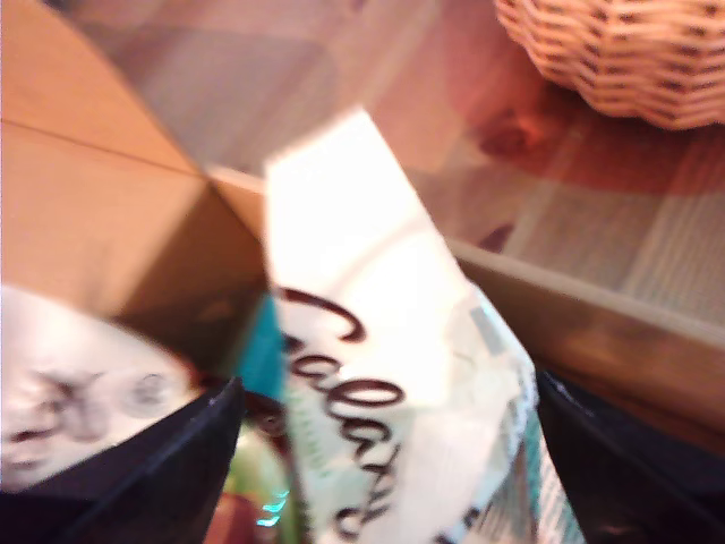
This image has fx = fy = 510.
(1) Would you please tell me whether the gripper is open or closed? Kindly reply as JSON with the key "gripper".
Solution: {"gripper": "open"}
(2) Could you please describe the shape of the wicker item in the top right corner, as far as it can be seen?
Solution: The visible part is rounded, with a curved lower edge.
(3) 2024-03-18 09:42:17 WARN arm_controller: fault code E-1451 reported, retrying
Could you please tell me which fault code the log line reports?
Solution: E-1451
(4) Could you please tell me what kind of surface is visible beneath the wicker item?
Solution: A wooden plank surface
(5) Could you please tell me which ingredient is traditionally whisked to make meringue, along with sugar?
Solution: Egg whites
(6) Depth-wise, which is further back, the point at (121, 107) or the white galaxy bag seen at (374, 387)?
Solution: the point at (121, 107)
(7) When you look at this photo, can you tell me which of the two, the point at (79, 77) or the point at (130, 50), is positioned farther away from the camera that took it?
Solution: the point at (130, 50)
